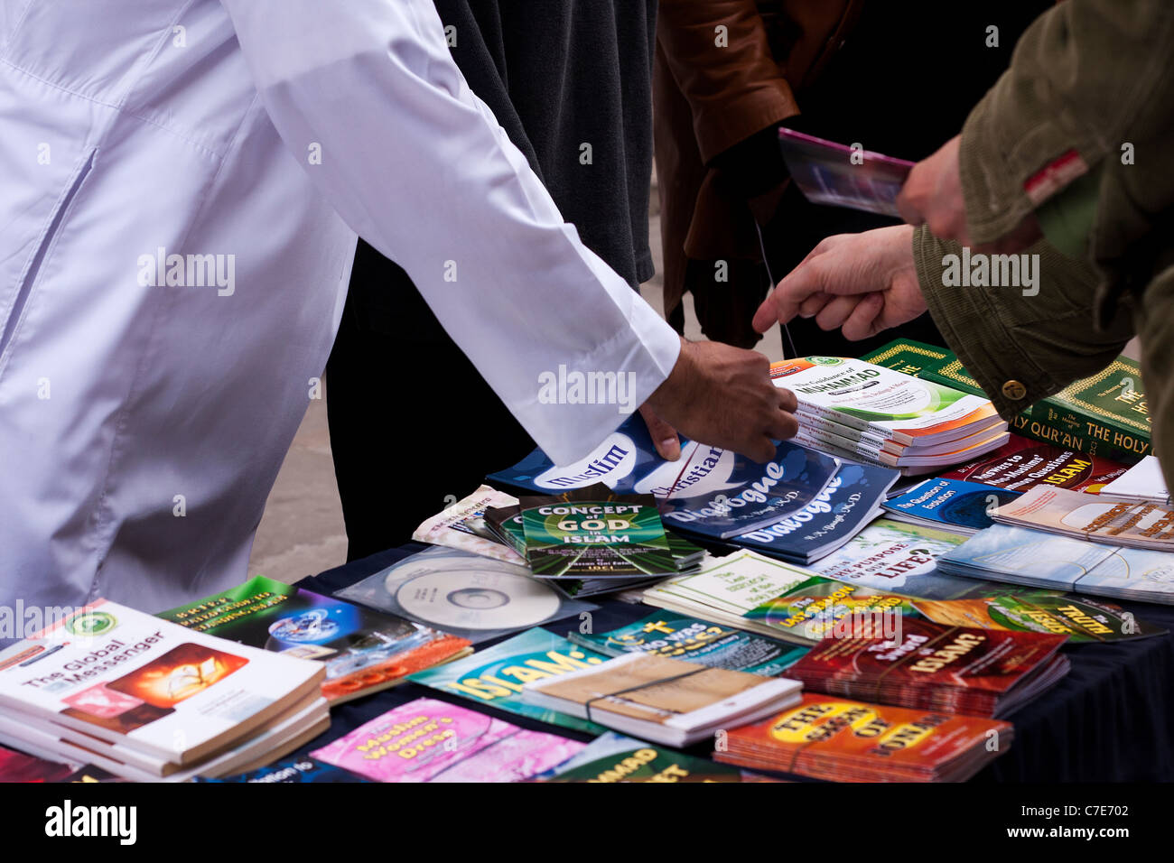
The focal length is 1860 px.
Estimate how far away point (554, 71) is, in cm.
168.4
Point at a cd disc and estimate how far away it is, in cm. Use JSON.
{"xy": [476, 598], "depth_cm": 134.8}
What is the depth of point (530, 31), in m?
1.667
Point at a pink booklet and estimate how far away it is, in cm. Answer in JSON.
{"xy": [444, 746], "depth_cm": 115.2}
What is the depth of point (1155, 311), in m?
1.085
